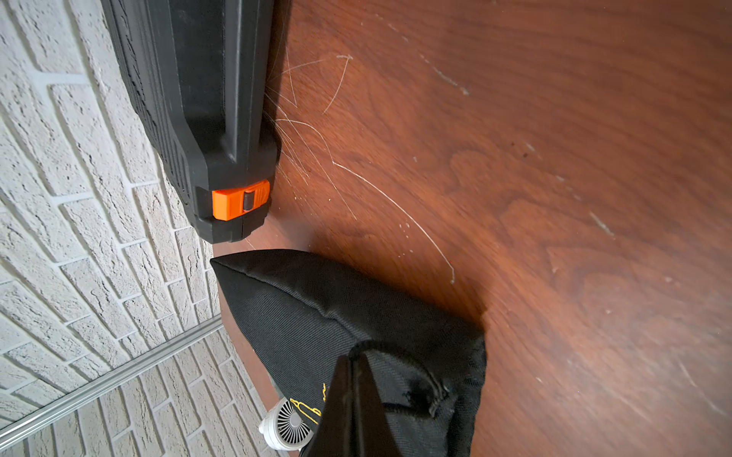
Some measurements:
the closed black hard case located at 206,119 camera range (m) = 0.202
the spot at pixel 110,304 distance to camera (m) = 0.585
measured depth of the spot at pixel 524,121 (m) = 0.101
camera depth of the spot at pixel 536,344 (m) = 0.124
the spot at pixel 506,288 vs the spot at pixel 556,204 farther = spot at pixel 506,288
the spot at pixel 259,156 observed depth (m) = 0.216
viewer distance to the spot at pixel 618,122 (m) = 0.083
